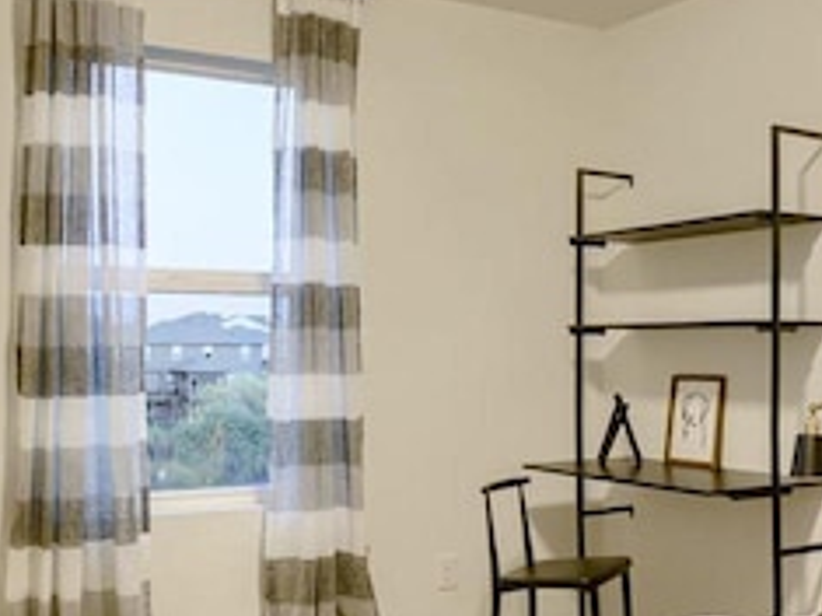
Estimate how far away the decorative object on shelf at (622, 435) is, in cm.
498.8
